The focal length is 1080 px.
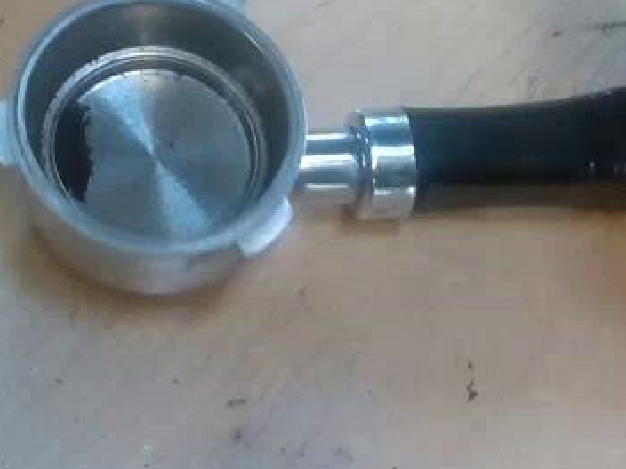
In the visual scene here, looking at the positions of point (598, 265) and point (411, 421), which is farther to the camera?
point (598, 265)

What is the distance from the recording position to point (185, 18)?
23.2 centimetres

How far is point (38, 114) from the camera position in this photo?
223mm

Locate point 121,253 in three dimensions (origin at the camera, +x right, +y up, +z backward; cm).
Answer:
(-3.8, -0.4, -21.1)

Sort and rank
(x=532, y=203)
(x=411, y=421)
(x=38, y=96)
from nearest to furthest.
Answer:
(x=38, y=96)
(x=411, y=421)
(x=532, y=203)

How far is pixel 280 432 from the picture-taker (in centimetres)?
23.6

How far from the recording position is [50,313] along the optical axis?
23.5 centimetres

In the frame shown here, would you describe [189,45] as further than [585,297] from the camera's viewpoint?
No

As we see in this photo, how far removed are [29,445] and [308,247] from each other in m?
0.080

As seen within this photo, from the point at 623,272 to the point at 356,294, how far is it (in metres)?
0.073

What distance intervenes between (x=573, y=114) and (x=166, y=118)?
0.099 m

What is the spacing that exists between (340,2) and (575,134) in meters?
0.076

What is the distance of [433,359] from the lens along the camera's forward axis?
0.833 feet

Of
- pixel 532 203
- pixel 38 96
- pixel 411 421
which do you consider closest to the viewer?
pixel 38 96

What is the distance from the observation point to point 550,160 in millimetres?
260

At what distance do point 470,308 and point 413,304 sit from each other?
0.048 ft

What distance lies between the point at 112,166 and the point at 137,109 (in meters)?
0.015

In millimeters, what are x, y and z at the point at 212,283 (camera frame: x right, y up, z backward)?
(-23, -11, -246)

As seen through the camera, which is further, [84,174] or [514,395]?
[514,395]

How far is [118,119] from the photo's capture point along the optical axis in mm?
240

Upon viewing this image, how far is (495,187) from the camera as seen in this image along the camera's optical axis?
10.15 inches

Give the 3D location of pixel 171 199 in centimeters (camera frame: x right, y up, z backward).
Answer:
(-3.1, 0.8, -23.9)

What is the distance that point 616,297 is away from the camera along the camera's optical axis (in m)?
0.275
